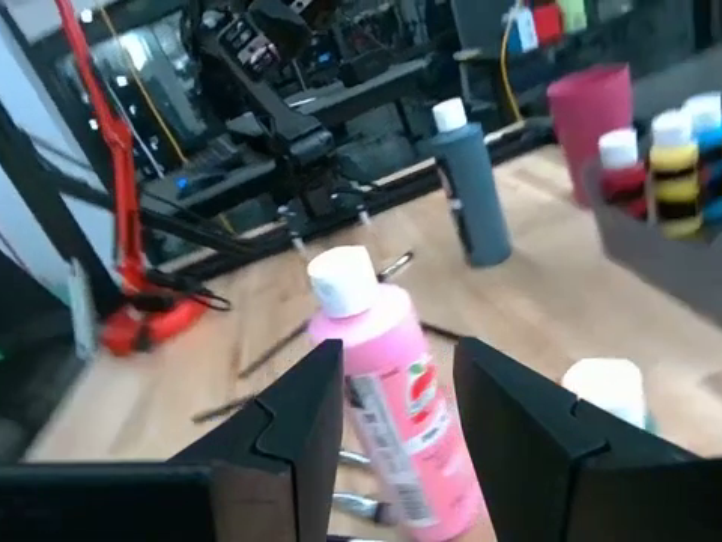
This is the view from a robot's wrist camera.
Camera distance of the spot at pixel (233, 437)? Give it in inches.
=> Roughly 2.5 inches.
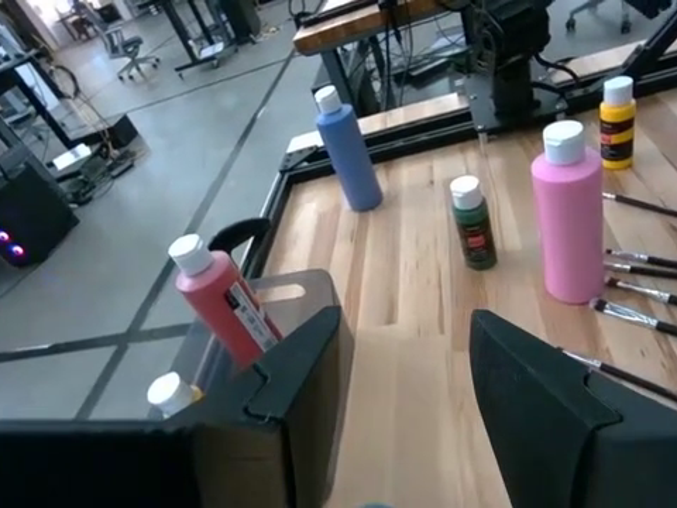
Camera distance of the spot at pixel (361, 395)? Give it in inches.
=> Roughly 16.1 inches.
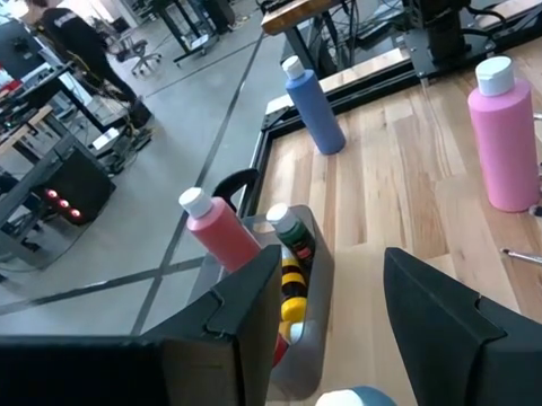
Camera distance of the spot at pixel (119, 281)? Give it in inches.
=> Roughly 94.1 inches.
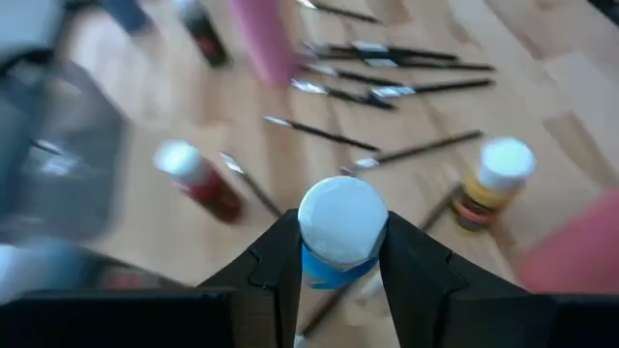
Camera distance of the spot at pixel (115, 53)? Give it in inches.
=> Roughly 19.7 inches.
